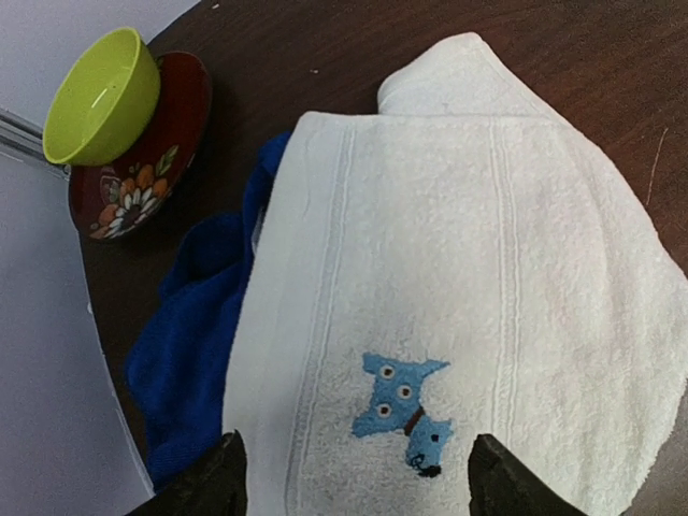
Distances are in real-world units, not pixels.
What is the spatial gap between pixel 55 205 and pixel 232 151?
254mm

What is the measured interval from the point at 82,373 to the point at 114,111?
8.39 inches

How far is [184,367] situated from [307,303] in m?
0.08

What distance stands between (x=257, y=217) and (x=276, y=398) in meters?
0.08

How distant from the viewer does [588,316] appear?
0.361ft

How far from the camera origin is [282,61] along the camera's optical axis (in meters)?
0.21

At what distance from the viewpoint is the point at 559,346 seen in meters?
0.11

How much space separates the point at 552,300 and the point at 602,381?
3.5 centimetres

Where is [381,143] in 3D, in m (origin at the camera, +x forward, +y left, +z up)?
(0.156, -0.012, 0.057)

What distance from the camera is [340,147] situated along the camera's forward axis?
0.16 m

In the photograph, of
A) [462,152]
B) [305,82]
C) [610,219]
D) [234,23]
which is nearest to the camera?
[610,219]

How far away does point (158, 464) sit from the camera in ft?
0.47

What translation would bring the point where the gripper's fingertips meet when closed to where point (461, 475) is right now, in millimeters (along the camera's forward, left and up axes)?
(13, -36, -17)

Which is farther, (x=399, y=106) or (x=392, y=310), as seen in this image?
(x=399, y=106)

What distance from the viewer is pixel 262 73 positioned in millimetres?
217

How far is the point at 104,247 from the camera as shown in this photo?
0.23 metres

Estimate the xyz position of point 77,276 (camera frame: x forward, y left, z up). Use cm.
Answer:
(28.5, 27.1, -0.7)

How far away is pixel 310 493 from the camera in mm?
112

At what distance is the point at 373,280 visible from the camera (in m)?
0.14

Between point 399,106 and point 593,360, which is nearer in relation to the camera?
point 593,360

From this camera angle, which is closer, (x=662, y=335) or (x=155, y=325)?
(x=662, y=335)

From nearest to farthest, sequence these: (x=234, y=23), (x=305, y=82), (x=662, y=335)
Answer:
(x=662, y=335) → (x=305, y=82) → (x=234, y=23)

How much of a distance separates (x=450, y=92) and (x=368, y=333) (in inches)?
5.02

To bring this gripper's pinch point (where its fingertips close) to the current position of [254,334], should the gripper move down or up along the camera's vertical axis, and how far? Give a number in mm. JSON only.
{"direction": "up", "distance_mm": 30}

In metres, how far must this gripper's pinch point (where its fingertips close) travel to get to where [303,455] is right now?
0.03

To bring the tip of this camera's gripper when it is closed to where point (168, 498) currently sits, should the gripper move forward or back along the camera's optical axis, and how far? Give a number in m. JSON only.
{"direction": "back", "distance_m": 0.035}

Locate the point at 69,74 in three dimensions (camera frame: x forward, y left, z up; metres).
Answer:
(0.203, 0.232, 0.159)
